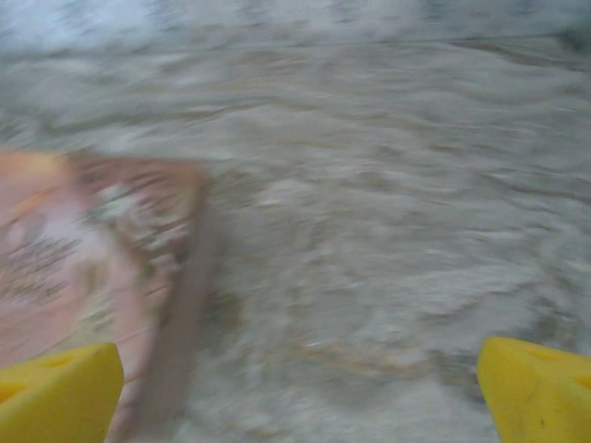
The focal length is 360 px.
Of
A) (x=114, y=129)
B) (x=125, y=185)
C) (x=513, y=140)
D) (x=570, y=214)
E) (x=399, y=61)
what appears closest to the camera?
(x=125, y=185)

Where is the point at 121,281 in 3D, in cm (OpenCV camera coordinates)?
(-9.8, 3.4, 20.0)

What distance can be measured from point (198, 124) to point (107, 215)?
7.88 inches

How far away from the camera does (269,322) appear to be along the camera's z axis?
0.906 ft

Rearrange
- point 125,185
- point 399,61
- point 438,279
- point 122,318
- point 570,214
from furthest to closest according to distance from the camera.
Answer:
point 399,61, point 570,214, point 438,279, point 125,185, point 122,318

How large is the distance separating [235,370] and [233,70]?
347 mm

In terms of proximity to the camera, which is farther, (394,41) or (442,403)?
(394,41)

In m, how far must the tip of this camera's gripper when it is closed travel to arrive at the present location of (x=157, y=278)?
0.134

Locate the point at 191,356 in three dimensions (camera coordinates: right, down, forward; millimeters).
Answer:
(-78, 100, 264)

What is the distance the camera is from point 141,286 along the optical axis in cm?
19.8

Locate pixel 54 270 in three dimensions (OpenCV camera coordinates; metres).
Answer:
(-0.139, 0.029, 0.205)

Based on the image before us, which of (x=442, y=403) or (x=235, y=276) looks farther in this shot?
(x=235, y=276)

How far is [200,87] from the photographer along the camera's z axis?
16.86 inches

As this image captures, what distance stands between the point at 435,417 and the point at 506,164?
0.244 m

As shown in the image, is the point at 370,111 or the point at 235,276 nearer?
the point at 235,276

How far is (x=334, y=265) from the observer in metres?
0.299

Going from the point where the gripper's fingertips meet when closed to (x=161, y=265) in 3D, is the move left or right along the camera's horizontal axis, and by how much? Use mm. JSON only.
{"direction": "left", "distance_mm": 79}

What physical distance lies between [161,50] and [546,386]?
513 millimetres

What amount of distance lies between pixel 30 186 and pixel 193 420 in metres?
0.191

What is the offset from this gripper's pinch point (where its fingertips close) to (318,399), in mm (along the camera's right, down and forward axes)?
(13, 87, 152)

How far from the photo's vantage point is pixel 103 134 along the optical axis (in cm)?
39.2

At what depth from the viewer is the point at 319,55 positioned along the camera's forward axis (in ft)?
1.470

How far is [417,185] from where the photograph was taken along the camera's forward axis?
1.112 feet

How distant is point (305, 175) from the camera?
0.351m

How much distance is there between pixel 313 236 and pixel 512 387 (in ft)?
0.778

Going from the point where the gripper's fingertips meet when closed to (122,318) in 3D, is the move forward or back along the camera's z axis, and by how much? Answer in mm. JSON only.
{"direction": "forward", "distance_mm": 96}

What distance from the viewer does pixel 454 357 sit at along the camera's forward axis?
0.836ft
